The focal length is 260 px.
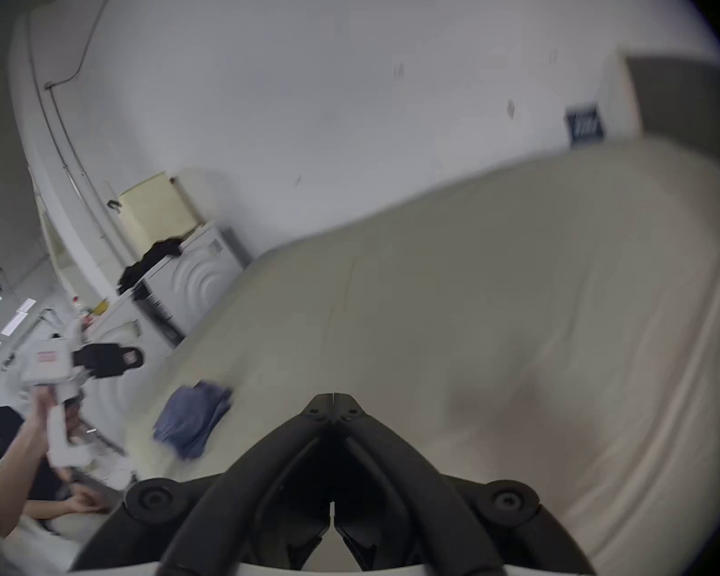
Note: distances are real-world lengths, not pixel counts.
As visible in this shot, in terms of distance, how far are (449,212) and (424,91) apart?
0.52 meters

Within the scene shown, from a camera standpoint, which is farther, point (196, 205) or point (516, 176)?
point (196, 205)

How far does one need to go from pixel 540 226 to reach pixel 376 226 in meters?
0.56

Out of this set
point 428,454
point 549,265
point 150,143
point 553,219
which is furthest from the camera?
point 150,143

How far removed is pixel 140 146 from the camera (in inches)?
46.64

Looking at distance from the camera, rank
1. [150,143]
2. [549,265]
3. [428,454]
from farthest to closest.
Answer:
[150,143], [549,265], [428,454]

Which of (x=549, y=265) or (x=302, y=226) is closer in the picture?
(x=549, y=265)

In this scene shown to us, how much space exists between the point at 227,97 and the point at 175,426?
1.36 meters

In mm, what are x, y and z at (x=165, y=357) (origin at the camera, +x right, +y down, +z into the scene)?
(-891, 330, 922)

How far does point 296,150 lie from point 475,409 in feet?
3.86

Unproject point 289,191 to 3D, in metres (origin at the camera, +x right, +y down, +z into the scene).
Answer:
(-0.345, -0.484, 1.186)

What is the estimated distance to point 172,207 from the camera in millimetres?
1246

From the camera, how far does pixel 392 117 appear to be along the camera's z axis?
85.0cm

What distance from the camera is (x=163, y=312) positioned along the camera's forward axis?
98.1cm

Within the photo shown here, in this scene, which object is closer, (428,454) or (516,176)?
(428,454)

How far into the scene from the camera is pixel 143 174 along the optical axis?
134.3 cm

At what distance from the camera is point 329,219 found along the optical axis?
1230 millimetres

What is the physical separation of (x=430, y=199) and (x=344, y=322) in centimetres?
58.4

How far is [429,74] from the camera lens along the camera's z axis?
0.70 meters

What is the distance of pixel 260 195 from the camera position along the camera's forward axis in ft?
4.08

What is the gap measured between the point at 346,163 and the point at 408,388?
0.98 m

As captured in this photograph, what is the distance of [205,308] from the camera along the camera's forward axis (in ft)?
3.83

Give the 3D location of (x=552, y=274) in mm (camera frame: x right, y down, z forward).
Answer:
(308, -21, 337)
